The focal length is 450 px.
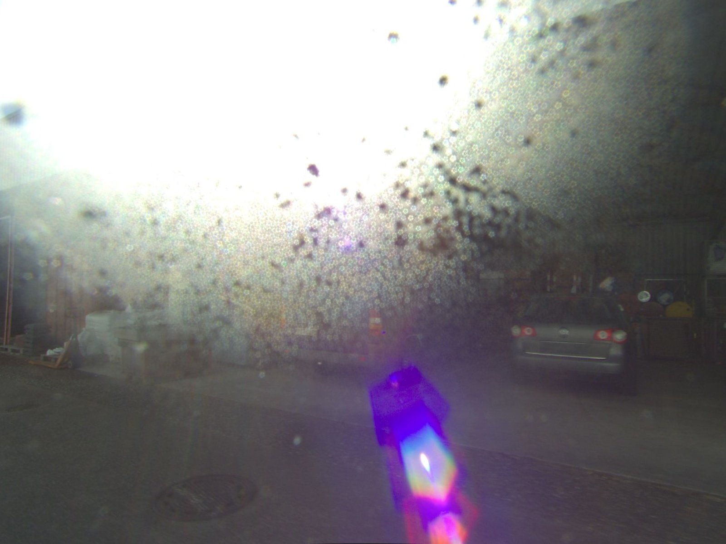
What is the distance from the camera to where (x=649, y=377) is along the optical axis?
27.0 feet

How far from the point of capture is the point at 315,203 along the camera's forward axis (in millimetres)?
16809

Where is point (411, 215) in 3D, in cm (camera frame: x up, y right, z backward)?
(213, 192, -1752)

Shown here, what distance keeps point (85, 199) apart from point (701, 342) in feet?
72.0

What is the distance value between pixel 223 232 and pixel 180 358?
55.9 ft

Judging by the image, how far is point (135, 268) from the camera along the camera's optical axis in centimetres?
1109

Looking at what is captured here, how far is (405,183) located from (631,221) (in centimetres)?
861

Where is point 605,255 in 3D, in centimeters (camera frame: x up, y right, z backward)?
(55, 843, -1550)

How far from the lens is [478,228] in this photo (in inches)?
697

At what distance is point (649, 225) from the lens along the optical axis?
1581cm

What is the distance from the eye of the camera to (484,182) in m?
13.3

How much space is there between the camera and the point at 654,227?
15738 mm

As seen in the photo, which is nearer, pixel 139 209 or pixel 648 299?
pixel 648 299

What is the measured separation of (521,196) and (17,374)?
13.6 meters

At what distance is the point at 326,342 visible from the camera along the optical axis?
6742mm

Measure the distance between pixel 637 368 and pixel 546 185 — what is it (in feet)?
27.2

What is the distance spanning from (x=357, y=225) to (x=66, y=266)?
11.1m

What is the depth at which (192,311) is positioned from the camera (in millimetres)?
9225

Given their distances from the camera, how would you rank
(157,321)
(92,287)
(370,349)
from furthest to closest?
(92,287) > (157,321) > (370,349)

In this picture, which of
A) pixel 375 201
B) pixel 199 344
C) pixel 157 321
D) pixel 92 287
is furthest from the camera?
pixel 375 201

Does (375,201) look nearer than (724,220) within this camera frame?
No

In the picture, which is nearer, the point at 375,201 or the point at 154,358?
the point at 154,358

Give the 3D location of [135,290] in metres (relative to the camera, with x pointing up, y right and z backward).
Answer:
(-0.45, -5.64, -11.06)
